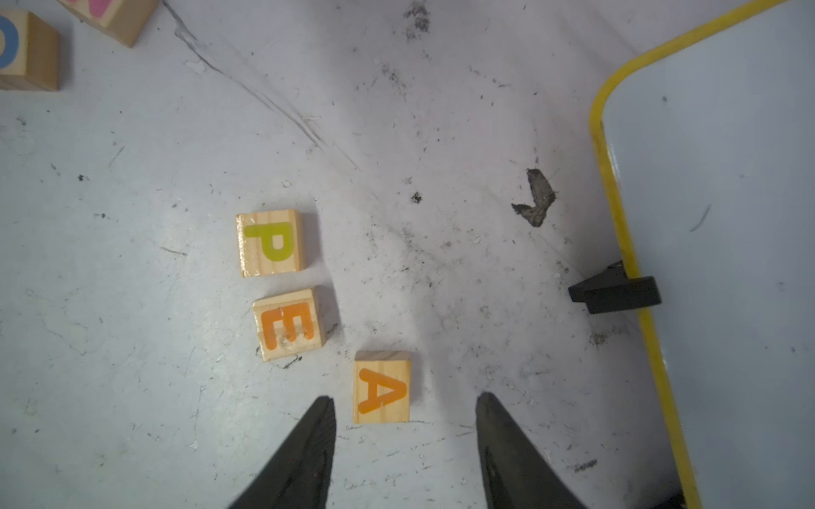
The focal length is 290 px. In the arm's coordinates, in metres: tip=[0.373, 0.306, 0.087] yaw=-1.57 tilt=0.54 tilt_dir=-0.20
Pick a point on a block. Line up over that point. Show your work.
Block: at (383, 387)
Where the gripper would land: (391, 359)
Error right in the image ≈ -0.005 m
Error up in the image ≈ -0.013 m
Image right, in the arm's axes = (cos(yaw), sin(yaw)) = (cos(-1.57), sin(-1.57)) = (0.001, -1.000)
Image up, in the arm's axes = (-sin(yaw), cos(yaw)) = (1.000, 0.001)
Move = error right × image right + error up × image up = -0.005 × (0.001, -1.000) + (-0.013) × (1.000, 0.001) = (-0.013, 0.005) m
New position = tip + move = (0.373, 0.306) + (-0.013, 0.005) = (0.360, 0.311) m
Length of the move = √((-0.013)² + 0.005²) = 0.014 m
Lined up before the move (within 0.02 m)? 0.014 < 0.02, so yes
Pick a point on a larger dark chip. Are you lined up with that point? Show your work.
Larger dark chip: at (535, 198)
Where the gripper would land: (391, 359)
Error right in the image ≈ 0.087 m
Error up in the image ≈ 0.086 m
Image right, in the arm's axes = (cos(yaw), sin(yaw)) = (cos(-1.57), sin(-1.57)) = (0.001, -1.000)
Image up, in the arm's axes = (-sin(yaw), cos(yaw)) = (1.000, 0.001)
Move = error right × image right + error up × image up = 0.087 × (0.001, -1.000) + 0.086 × (1.000, 0.001) = (0.086, -0.087) m
New position = tip + move = (0.373, 0.306) + (0.086, -0.087) = (0.459, 0.219) m
Length of the move = √(0.086² + (-0.087)²) = 0.122 m
Lined up (within 0.02 m)? 0.122 ≥ 0.02, so no
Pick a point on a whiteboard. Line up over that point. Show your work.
Whiteboard: at (726, 221)
Where the gripper would land: (391, 359)
Error right in the image ≈ 0.150 m
Error up in the image ≈ 0.067 m
Image right, in the arm's axes = (cos(yaw), sin(yaw)) = (cos(-1.57), sin(-1.57)) = (0.001, -1.000)
Image up, in the arm's axes = (-sin(yaw), cos(yaw)) = (1.000, 0.001)
Move = error right × image right + error up × image up = 0.150 × (0.001, -1.000) + 0.067 × (1.000, 0.001) = (0.067, -0.150) m
New position = tip + move = (0.373, 0.306) + (0.067, -0.150) = (0.440, 0.156) m
Length of the move = √(0.067² + (-0.150)²) = 0.164 m
Lined up before the move (within 0.02 m)? 0.164 ≥ 0.02, so no
